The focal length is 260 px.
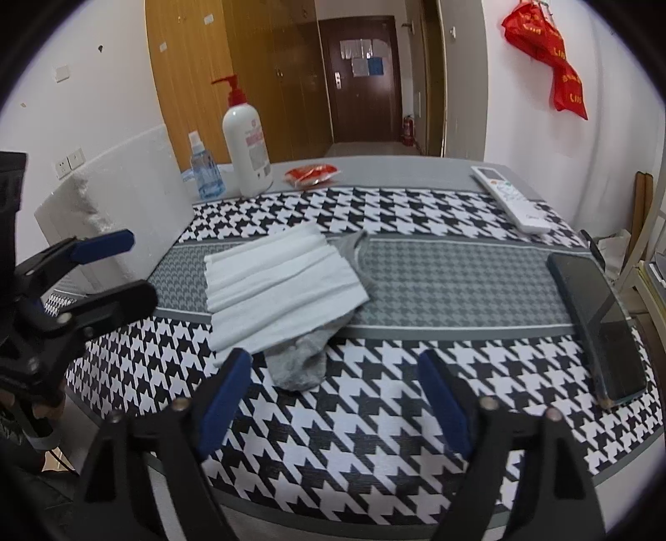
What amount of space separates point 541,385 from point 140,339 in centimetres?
32.3

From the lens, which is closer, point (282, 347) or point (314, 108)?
point (282, 347)

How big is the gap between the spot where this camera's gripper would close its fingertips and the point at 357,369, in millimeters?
30

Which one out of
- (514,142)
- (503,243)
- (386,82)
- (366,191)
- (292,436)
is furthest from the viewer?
(386,82)

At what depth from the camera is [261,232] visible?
281mm

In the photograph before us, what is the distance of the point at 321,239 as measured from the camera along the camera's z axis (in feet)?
0.760

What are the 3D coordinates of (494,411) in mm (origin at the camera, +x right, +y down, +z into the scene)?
(52, 41, 63)

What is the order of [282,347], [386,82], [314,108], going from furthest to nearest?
[386,82] > [314,108] > [282,347]

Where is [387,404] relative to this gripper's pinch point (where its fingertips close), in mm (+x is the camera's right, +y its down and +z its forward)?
(30, 32, 2)

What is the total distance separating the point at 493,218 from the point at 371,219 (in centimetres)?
15.1

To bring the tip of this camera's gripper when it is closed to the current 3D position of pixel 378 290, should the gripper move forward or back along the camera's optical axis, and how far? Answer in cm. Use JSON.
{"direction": "forward", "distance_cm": 6.6}

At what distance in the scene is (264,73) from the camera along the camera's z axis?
1247 mm

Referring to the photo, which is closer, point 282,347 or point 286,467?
point 286,467

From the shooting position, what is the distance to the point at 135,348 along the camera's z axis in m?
0.175

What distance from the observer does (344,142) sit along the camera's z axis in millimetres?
3424

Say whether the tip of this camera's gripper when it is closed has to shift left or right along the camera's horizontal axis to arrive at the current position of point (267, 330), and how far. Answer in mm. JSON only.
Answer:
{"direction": "left", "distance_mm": 44}

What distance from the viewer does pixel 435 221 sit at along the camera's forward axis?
25.9cm

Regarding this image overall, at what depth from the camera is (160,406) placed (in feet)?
0.446

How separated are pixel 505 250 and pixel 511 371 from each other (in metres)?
0.135

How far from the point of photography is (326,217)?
28.6cm

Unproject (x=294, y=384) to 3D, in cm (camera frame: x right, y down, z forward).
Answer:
(-2.1, 5.6, 13.3)

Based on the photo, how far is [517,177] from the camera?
0.358m

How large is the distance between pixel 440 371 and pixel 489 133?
4.264 ft

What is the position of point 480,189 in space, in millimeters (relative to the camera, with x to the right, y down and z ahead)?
(218, -140, 316)

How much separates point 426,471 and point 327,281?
130mm

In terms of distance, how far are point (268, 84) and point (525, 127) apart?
1.612 metres

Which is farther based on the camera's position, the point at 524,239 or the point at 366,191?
the point at 366,191
